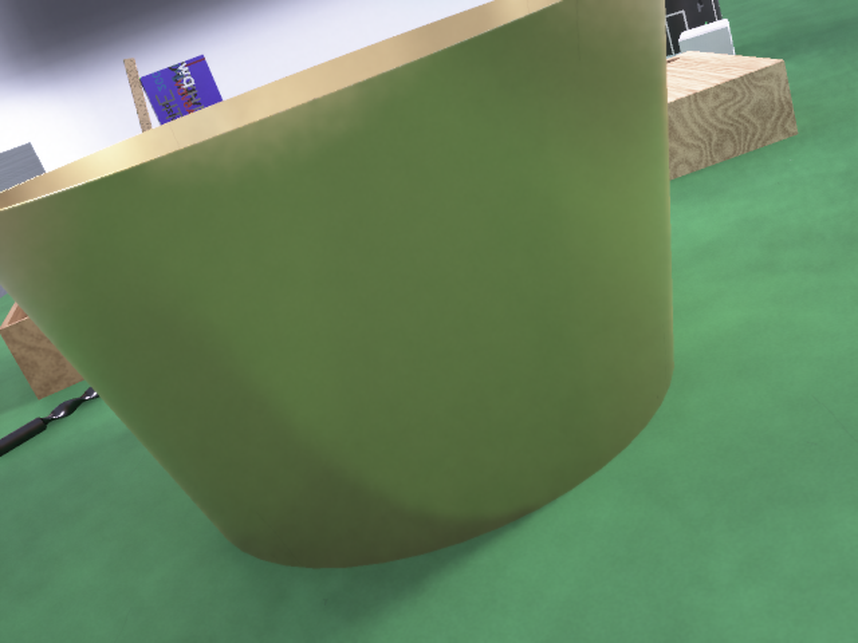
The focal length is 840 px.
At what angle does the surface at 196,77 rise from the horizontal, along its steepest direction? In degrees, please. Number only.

90

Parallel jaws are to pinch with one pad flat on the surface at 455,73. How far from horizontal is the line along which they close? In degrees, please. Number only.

12

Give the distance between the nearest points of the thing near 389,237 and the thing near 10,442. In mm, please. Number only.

126

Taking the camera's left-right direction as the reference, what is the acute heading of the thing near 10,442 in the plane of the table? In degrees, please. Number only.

47

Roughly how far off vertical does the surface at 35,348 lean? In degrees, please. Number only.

0

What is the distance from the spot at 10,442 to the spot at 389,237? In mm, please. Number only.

293

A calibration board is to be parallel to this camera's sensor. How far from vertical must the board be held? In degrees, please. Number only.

20

